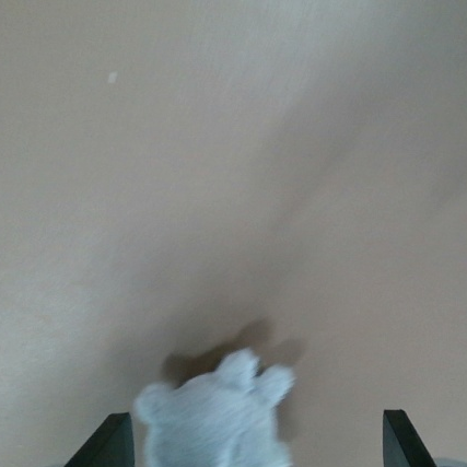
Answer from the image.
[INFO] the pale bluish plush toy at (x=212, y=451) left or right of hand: left
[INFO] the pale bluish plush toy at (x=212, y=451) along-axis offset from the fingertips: 2.8 inches
